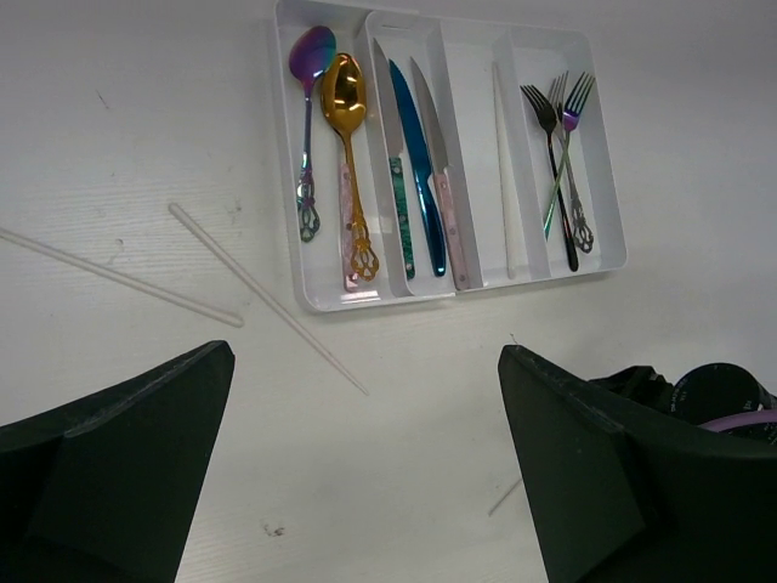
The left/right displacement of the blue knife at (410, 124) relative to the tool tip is 3 centimetres right.
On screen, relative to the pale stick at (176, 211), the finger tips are lower.
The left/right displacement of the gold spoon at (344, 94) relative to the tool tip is 3 centimetres left.
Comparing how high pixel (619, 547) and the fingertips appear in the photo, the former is lower.
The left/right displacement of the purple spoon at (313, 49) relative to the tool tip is 6 centimetres left.
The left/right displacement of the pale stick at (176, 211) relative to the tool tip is 16 centimetres left.
